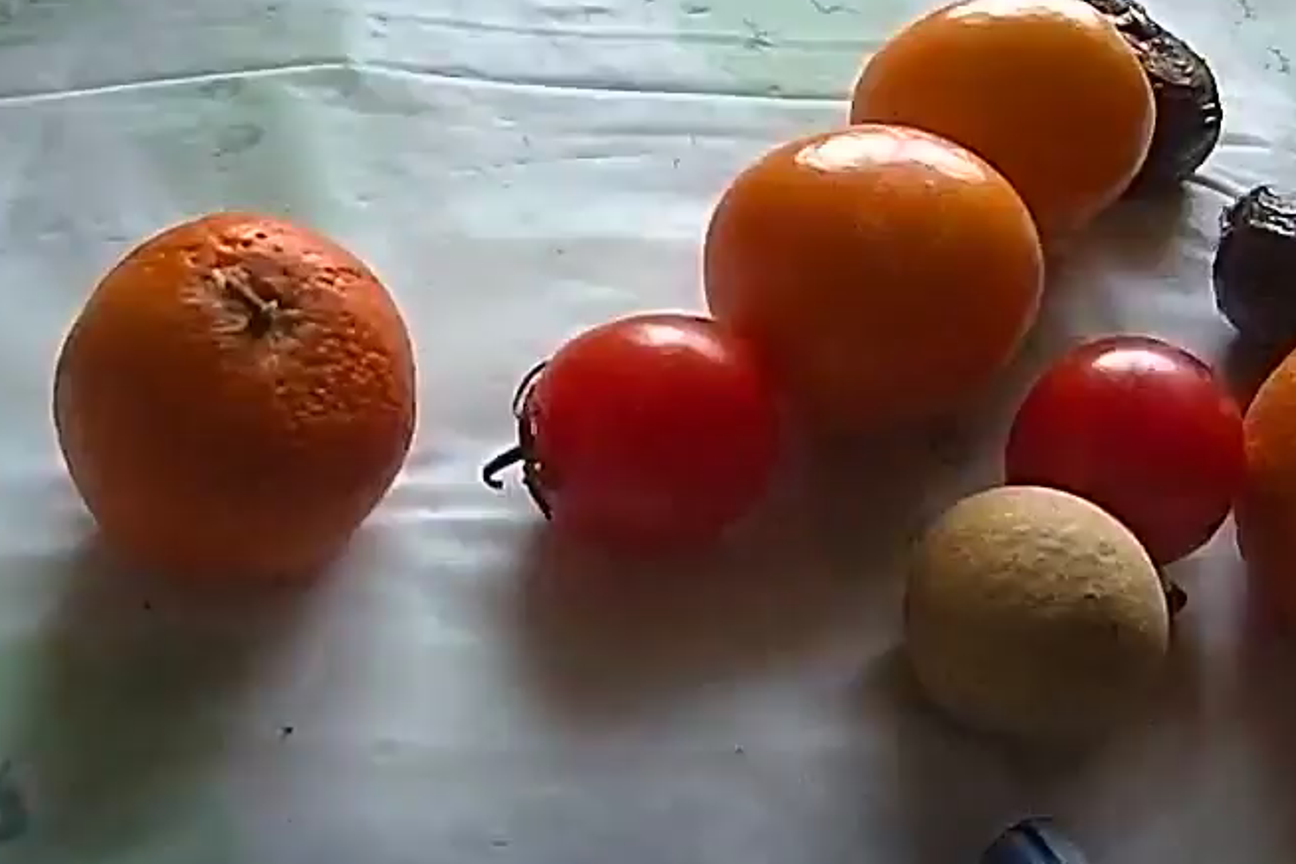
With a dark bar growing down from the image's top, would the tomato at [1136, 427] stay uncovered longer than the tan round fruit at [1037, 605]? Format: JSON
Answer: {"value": "no"}
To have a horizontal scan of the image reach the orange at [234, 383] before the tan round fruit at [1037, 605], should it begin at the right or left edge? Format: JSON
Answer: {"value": "left"}
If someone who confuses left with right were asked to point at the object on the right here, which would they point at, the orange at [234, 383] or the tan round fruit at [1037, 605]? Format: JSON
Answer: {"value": "the orange"}
